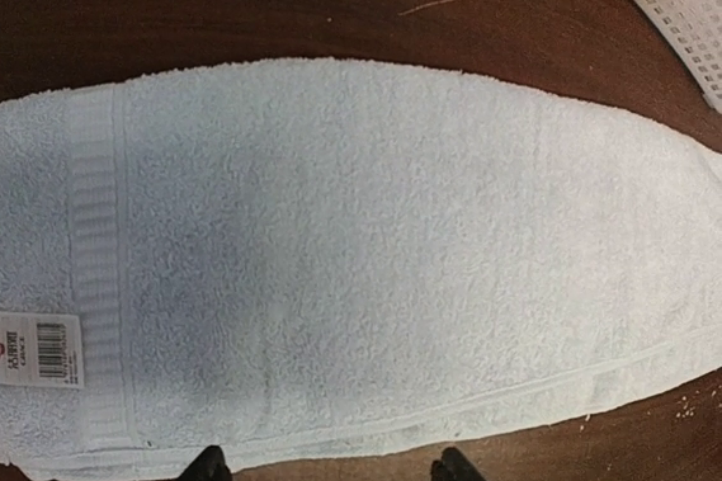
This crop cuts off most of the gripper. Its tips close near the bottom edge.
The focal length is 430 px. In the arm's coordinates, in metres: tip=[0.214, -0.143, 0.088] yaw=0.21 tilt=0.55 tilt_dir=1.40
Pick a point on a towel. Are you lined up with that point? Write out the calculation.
Towel: pixel (269, 260)
Where the gripper would land: (290, 395)
Offset right in the picture ≈ -0.009 m
Offset up in the picture ≈ 0.055 m
Picture right, in the arm's axes = (cos(yaw), sin(yaw)) = (cos(0.21), sin(0.21)) = (0.978, 0.208)
Picture up, in the arm's axes = (-sin(yaw), cos(yaw)) = (-0.208, 0.978)
Move = offset right * picture right + offset up * picture up = -0.009 * (0.978, 0.208) + 0.055 * (-0.208, 0.978) = (-0.020, 0.052) m
Target = tip + move = (0.214, -0.143) + (-0.020, 0.052) = (0.194, -0.091) m
Distance to move = sqrt((-0.020)^2 + 0.052^2) = 0.056 m
Lined up (within 0.02 m)? 0.056 >= 0.02, so no
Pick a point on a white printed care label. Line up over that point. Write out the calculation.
White printed care label: pixel (29, 349)
Where the gripper would land: (290, 395)
Offset right in the picture ≈ -0.109 m
Offset up in the picture ≈ 0.016 m
Picture right, in the arm's axes = (cos(yaw), sin(yaw)) = (cos(0.21), sin(0.21)) = (0.978, 0.208)
Picture up, in the arm's axes = (-sin(yaw), cos(yaw)) = (-0.208, 0.978)
Move = offset right * picture right + offset up * picture up = -0.109 * (0.978, 0.208) + 0.016 * (-0.208, 0.978) = (-0.110, -0.007) m
Target = tip + move = (0.214, -0.143) + (-0.110, -0.007) = (0.104, -0.150) m
Distance to move = sqrt((-0.110)^2 + (-0.007)^2) = 0.110 m
Lined up before moving (within 0.02 m)? 0.110 >= 0.02, so no
